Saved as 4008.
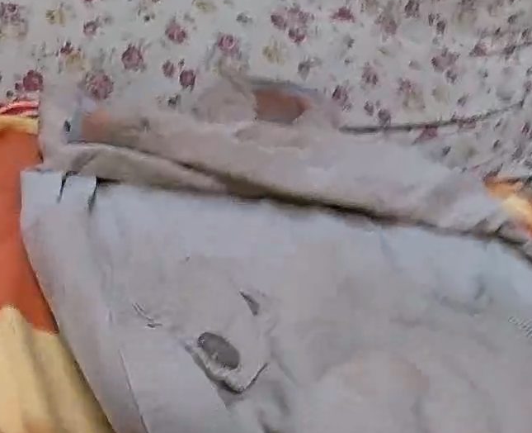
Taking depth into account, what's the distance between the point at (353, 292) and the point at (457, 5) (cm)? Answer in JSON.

{"result_cm": 60.4}

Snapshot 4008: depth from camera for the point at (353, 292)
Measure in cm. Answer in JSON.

{"result_cm": 27.5}

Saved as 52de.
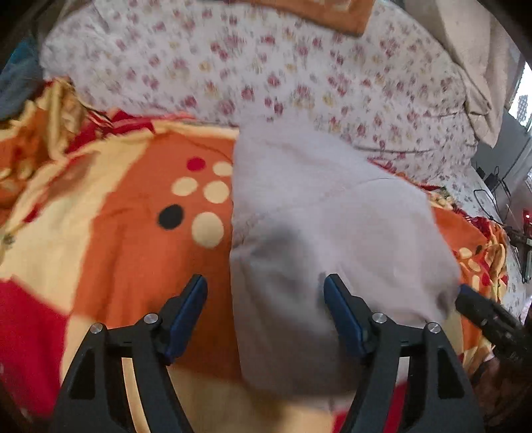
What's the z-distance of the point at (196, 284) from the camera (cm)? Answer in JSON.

{"result_cm": 10.5}

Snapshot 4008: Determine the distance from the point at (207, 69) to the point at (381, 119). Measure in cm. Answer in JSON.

{"result_cm": 22.2}

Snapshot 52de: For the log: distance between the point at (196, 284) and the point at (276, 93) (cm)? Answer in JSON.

{"result_cm": 35.3}

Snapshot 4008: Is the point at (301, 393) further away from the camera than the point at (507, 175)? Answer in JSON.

{"result": false}

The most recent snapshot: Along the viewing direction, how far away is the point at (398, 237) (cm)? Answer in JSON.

{"result_cm": 13.8}

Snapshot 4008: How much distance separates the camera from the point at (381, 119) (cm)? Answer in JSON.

{"result_cm": 62.1}

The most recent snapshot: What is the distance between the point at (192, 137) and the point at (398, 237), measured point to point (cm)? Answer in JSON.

{"result_cm": 30.4}

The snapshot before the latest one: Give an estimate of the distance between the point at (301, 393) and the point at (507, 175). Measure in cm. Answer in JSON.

{"result_cm": 62.7}

